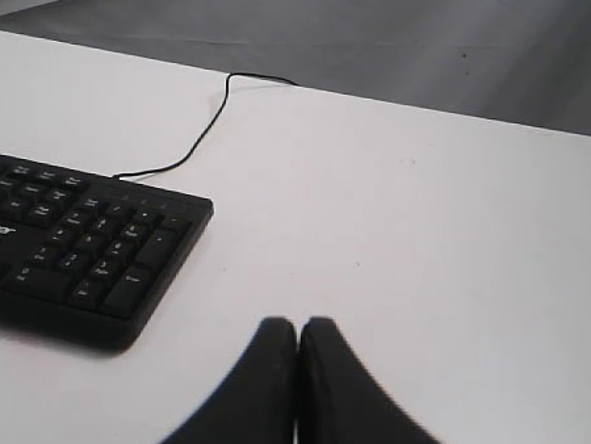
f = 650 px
Weighing the keyboard at pixel (29,237) against the spot at pixel (243,233) for camera distance, the nearer is the keyboard at pixel (29,237).
The estimated depth of the spot at pixel (348,150) from the camera is 59.1 cm.
The spot at pixel (560,208) is at a depth of 54.7 cm.
Of the spot at pixel (124,385) and the spot at pixel (4,176), the lower depth value goes to the spot at pixel (124,385).
The camera sees the spot at pixel (32,233) at a depth of 39.4 cm.
